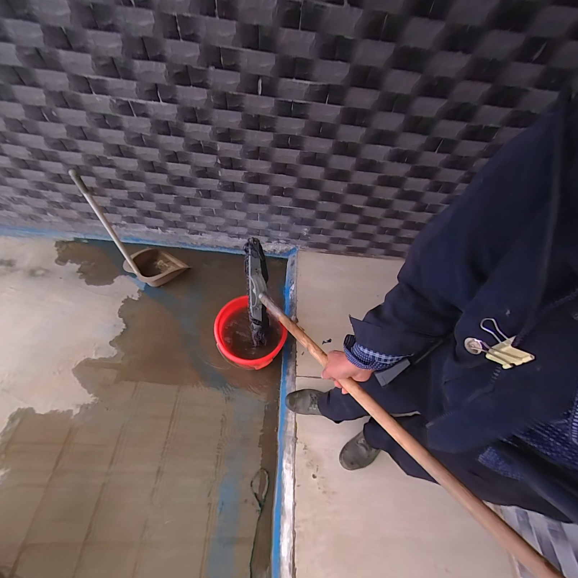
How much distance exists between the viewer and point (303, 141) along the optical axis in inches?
42.06

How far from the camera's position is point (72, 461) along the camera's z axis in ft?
3.536

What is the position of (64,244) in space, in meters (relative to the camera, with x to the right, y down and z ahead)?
(-1.365, -0.273, 1.565)

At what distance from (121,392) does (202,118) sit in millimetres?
1227

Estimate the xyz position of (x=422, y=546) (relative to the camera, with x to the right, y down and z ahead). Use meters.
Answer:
(0.499, 0.962, 0.963)

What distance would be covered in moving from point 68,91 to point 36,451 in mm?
1405

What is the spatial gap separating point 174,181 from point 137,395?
1.016 meters

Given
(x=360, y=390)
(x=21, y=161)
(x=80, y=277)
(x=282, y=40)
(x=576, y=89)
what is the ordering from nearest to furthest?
1. (x=360, y=390)
2. (x=282, y=40)
3. (x=576, y=89)
4. (x=21, y=161)
5. (x=80, y=277)

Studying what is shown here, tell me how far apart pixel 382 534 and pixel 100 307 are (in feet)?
5.419

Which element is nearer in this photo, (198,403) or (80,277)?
(198,403)

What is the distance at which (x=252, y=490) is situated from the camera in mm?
1040

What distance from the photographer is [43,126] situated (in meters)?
1.032

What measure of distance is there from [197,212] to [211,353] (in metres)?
0.761

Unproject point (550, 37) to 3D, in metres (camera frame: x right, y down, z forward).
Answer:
(0.835, -0.802, 0.821)

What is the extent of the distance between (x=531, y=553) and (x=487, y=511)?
0.055 meters

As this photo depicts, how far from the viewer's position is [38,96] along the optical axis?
934 mm

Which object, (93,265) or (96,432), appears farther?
(93,265)

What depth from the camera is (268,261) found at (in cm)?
167.7

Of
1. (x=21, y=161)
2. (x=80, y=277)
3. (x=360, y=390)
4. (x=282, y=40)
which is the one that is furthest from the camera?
(x=80, y=277)

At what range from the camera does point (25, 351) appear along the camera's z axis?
48.37 inches

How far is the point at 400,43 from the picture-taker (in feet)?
2.649

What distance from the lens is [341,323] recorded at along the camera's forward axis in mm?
1425

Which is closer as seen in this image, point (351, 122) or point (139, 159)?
point (351, 122)
